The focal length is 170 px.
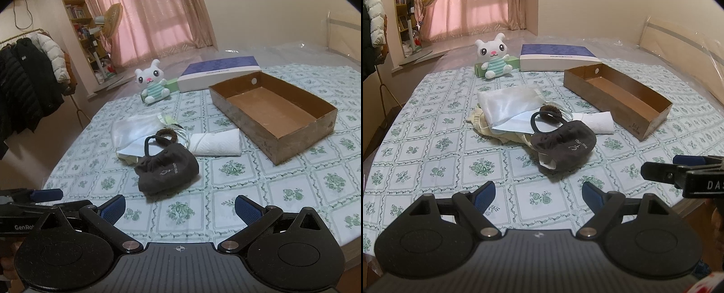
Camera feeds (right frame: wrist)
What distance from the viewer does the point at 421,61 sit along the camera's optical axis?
1121mm

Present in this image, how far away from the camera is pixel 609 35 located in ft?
4.517

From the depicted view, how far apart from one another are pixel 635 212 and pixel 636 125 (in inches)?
14.17

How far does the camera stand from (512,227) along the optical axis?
9.65 inches

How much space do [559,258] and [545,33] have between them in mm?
1604

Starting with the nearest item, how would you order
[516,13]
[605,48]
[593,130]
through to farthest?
1. [593,130]
2. [605,48]
3. [516,13]

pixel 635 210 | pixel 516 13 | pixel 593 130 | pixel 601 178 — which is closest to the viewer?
pixel 635 210

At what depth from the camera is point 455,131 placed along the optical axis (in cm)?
39.4

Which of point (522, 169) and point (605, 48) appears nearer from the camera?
point (522, 169)

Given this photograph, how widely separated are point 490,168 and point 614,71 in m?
0.578

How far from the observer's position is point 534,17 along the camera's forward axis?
4.247 ft

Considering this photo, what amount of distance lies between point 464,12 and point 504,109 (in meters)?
2.042

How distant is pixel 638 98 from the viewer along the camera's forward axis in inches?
21.04

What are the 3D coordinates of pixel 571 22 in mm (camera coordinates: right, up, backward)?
(303, 1108, -1236)

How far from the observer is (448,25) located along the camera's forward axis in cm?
149.7

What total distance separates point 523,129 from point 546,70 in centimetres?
43.4

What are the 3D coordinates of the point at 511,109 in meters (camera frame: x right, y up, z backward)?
(-0.058, 0.070, -0.354)

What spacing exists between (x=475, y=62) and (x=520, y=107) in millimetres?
613

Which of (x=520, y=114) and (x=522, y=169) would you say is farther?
(x=520, y=114)

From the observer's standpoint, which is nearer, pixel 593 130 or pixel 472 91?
pixel 593 130

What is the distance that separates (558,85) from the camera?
0.576 meters

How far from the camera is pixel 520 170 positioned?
1.059 ft

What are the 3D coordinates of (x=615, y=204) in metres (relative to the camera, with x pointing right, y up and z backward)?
(0.041, -0.034, -0.080)
